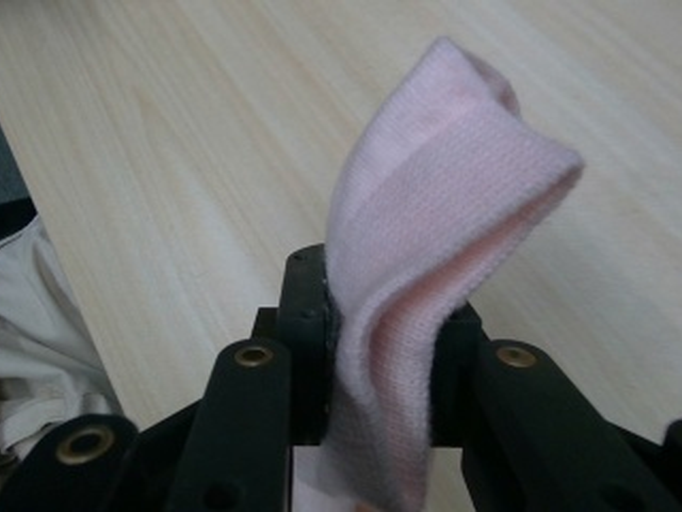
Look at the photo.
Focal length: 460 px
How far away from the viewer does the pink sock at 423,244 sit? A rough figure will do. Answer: 0.07m.
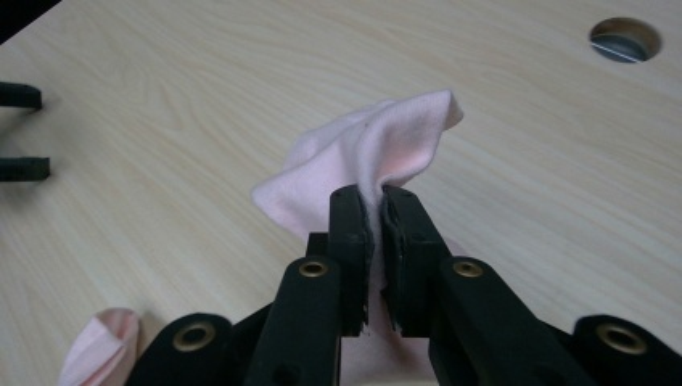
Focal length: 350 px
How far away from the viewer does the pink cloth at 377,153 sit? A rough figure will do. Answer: 0.10m.
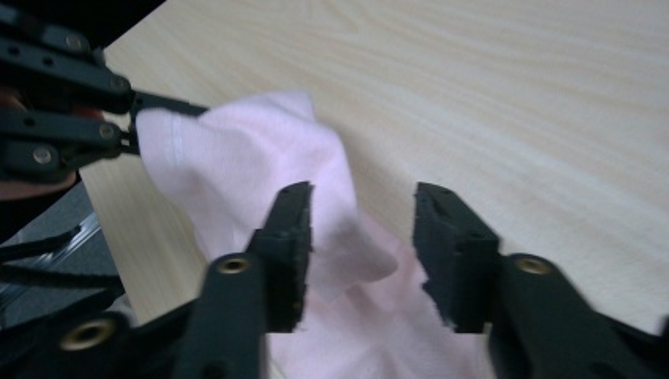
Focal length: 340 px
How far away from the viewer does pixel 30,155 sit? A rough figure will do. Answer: 0.12m.
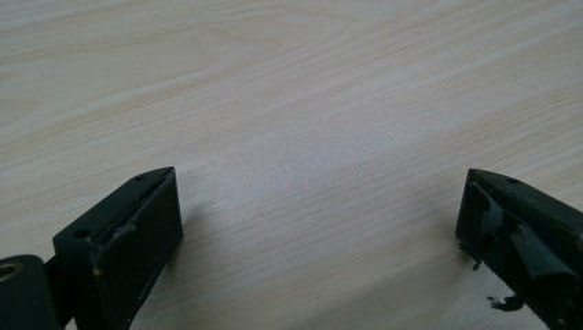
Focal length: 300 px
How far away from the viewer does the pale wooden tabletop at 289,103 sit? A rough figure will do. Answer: 0.12m.
